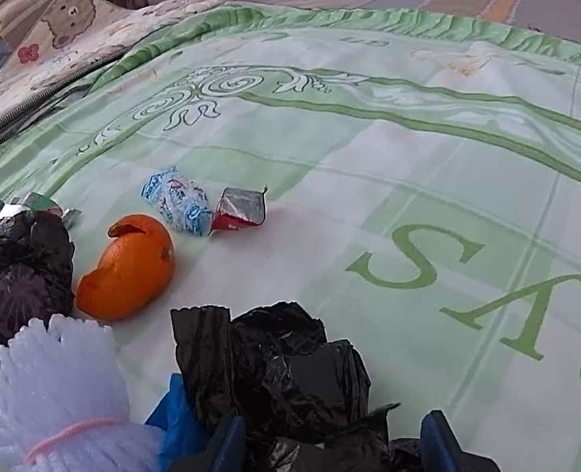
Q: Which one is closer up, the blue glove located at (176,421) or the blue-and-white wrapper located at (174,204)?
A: The blue glove.
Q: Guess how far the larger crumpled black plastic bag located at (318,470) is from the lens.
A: 9 centimeters.
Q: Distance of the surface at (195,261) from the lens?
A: 22 centimeters.
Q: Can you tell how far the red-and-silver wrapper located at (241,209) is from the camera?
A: 22 centimeters.
